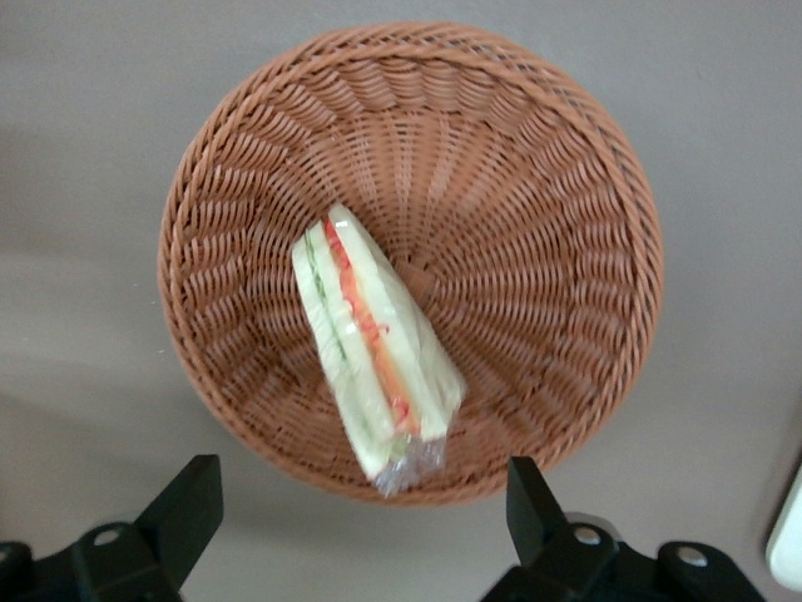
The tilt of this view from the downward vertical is 19°.
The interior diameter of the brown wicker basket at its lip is 10.7 inches.
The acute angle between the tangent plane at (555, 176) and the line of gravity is 28°.
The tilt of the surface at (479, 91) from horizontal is 63°.
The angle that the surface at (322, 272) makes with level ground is 46°.
